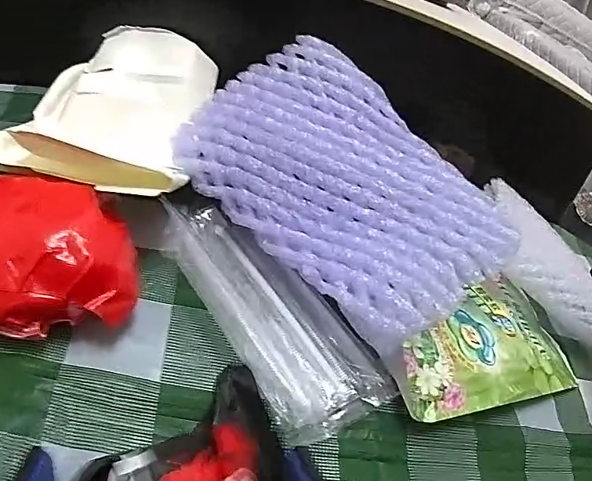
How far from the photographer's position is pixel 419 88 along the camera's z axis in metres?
0.274

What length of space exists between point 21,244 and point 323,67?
149mm

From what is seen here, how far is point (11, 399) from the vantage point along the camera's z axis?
11.6 centimetres

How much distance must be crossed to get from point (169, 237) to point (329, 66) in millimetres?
107

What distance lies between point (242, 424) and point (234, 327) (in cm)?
5.5

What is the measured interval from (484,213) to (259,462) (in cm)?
13.3

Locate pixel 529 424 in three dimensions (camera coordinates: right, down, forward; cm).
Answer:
(10.3, 6.9, 17.6)

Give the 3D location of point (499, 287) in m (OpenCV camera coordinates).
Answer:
(0.102, 0.019, 0.224)

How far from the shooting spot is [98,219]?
0.470 ft

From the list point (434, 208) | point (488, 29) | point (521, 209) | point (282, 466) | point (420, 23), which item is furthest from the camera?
point (488, 29)

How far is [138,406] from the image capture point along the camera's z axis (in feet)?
0.425

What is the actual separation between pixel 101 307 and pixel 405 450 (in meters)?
0.109

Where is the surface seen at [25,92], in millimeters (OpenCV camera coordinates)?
(-154, -97, 250)

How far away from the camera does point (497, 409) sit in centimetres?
17.5

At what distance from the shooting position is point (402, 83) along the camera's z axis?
272 millimetres

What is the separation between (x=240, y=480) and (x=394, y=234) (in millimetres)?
104

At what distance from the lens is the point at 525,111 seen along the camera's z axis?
281mm

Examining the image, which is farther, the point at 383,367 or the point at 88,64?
the point at 88,64

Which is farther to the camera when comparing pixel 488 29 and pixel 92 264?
pixel 488 29

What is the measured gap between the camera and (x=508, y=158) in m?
0.304

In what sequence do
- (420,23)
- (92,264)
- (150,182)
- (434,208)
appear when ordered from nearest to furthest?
(92,264), (150,182), (434,208), (420,23)

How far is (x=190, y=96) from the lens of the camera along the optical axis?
234 millimetres

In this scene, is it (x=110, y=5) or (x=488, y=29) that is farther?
(x=488, y=29)
